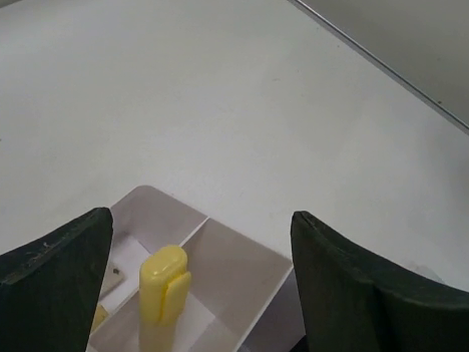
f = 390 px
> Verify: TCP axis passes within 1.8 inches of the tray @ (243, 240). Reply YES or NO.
NO
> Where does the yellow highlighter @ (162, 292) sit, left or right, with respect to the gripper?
Left
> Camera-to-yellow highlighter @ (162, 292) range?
6.9 inches
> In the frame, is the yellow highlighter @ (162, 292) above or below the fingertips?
Below
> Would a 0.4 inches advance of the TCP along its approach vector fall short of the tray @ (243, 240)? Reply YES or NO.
YES
